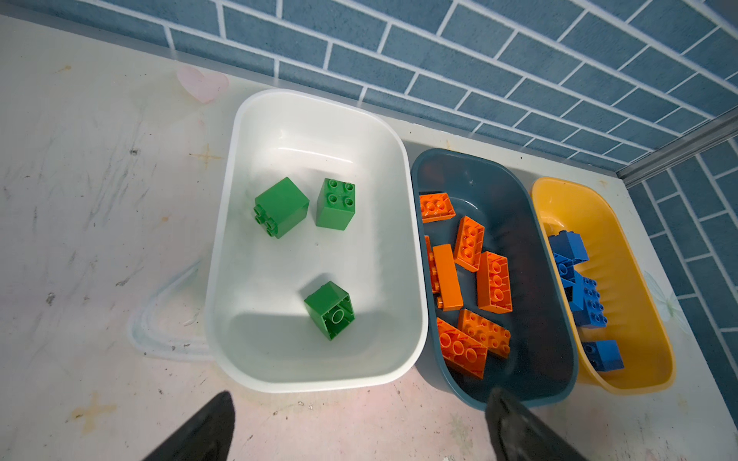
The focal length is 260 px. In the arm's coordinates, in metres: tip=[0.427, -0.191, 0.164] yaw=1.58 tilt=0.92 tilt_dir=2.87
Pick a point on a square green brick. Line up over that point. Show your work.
Square green brick: pixel (329, 303)
Going straight down, the gripper lands at: (310, 388)
Error right in the picture ≈ 0.019 m
Error up in the picture ≈ 0.060 m
Picture right, in the arm's axes = (cos(yaw), sin(yaw)) = (cos(1.58), sin(1.58)) = (-0.009, 1.000)
Picture up, in the arm's axes = (-sin(yaw), cos(yaw)) = (-1.000, -0.009)
Move = error right × picture right + error up × picture up = 0.019 × (-0.009, 1.000) + 0.060 × (-1.000, -0.009) = (-0.060, 0.018) m
New position = tip + move = (0.427, -0.191) + (-0.060, 0.018) = (0.367, -0.173) m
Length of the move = √((-0.060)² + 0.018²) = 0.063 m
Lined up already (within 0.02 m)? 0.063 ≥ 0.02, so no
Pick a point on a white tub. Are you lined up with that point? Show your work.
White tub: pixel (308, 138)
Going straight down, the gripper lands at: (310, 388)
Error right in the picture ≈ -0.010 m
Error up in the picture ≈ 0.233 m
Picture right, in the arm's axes = (cos(yaw), sin(yaw)) = (cos(1.58), sin(1.58)) = (-0.009, 1.000)
Picture up, in the arm's axes = (-sin(yaw), cos(yaw)) = (-1.000, -0.009)
Move = error right × picture right + error up × picture up = -0.010 × (-0.009, 1.000) + 0.233 × (-1.000, -0.009) = (-0.233, -0.012) m
New position = tip + move = (0.427, -0.191) + (-0.233, -0.012) = (0.194, -0.203) m
Length of the move = √((-0.233)² + (-0.012)²) = 0.233 m
Lined up (within 0.02 m)? 0.233 ≥ 0.02, so no
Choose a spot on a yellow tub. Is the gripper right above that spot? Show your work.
Yellow tub: pixel (572, 208)
Going straight down, the gripper lands at: (310, 388)
Error right in the picture ≈ 0.379 m
Error up in the picture ≈ 0.211 m
Picture right, in the arm's axes = (cos(yaw), sin(yaw)) = (cos(1.58), sin(1.58)) = (-0.009, 1.000)
Picture up, in the arm's axes = (-sin(yaw), cos(yaw)) = (-1.000, -0.009)
Move = error right × picture right + error up × picture up = 0.379 × (-0.009, 1.000) + 0.211 × (-1.000, -0.009) = (-0.214, 0.377) m
New position = tip + move = (0.427, -0.191) + (-0.214, 0.377) = (0.213, 0.186) m
Length of the move = √((-0.214)² + 0.377²) = 0.434 m
Lined up (within 0.02 m)? 0.434 ≥ 0.02, so no
